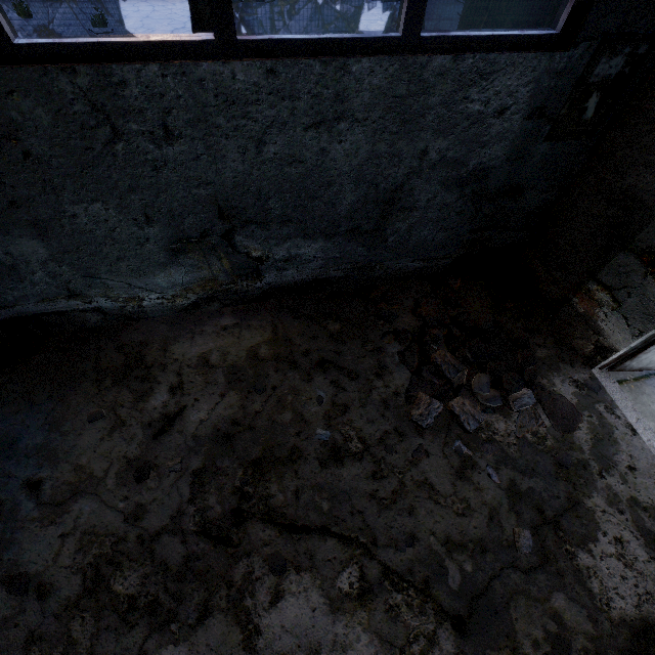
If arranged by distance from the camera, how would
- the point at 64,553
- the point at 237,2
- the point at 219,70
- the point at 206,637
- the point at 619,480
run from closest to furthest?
the point at 219,70, the point at 206,637, the point at 64,553, the point at 619,480, the point at 237,2

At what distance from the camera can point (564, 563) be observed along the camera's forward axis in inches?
114

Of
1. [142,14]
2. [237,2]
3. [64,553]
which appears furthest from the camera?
[237,2]

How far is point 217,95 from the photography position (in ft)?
7.80

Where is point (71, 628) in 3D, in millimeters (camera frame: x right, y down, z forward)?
(-1968, 2313, 2514)

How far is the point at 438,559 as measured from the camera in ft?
9.40

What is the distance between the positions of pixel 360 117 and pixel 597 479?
13.5 feet

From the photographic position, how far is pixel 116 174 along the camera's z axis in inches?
105

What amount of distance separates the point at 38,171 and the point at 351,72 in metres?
2.50

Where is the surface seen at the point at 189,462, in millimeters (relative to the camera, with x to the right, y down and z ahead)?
(-1352, 1322, 3217)

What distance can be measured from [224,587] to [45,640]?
1.32 metres

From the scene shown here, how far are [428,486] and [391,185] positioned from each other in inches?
119

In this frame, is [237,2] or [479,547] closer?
[479,547]

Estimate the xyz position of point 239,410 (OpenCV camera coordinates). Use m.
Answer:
(-0.94, 0.90, 3.53)

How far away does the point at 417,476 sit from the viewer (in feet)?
10.6

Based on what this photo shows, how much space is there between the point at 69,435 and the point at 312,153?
143 inches

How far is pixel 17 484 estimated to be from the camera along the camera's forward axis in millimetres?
3043

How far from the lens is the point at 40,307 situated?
3605 millimetres

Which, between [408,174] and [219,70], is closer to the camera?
[219,70]

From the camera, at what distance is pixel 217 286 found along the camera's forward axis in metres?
3.94

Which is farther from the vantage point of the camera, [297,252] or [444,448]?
[297,252]

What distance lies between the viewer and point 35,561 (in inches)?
108

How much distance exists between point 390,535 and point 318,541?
65cm
